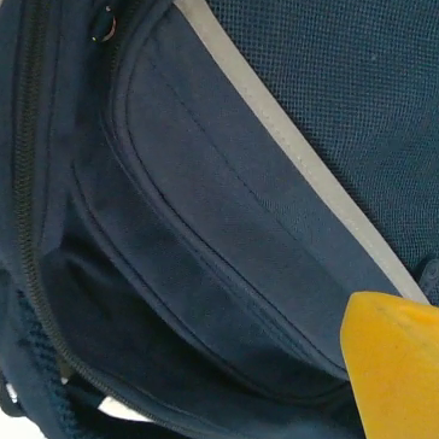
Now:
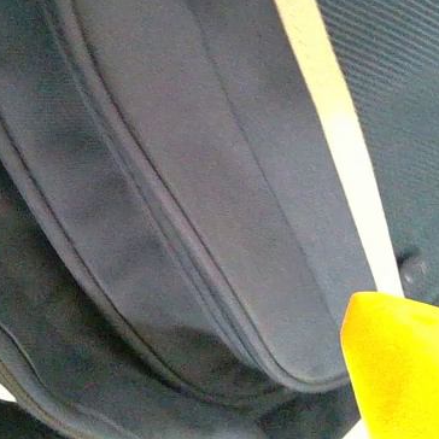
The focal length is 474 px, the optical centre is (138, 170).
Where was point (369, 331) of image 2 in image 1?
on the gripper
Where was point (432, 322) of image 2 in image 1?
on the gripper
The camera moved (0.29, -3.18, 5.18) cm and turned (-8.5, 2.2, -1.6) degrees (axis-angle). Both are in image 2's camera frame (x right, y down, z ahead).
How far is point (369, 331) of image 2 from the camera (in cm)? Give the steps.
In image 1: it moves with the camera, so can't triangulate
Depth ≈ 8.4 cm
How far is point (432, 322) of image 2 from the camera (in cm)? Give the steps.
In image 1: it moves with the camera, so can't triangulate
Depth ≈ 7.6 cm
